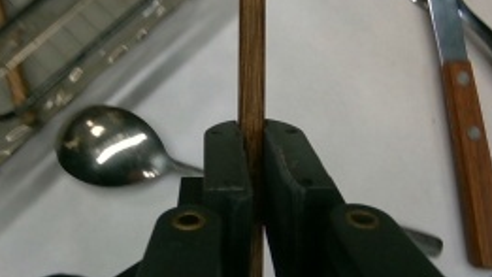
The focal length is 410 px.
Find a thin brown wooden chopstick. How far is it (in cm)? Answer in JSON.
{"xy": [247, 55], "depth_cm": 8.6}
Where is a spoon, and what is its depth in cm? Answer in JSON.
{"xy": [112, 155], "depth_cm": 18.7}
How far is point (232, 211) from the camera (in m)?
0.073
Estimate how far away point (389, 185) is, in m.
0.196
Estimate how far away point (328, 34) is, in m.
0.212
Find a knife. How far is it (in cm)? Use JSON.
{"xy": [487, 244], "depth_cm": 18.3}
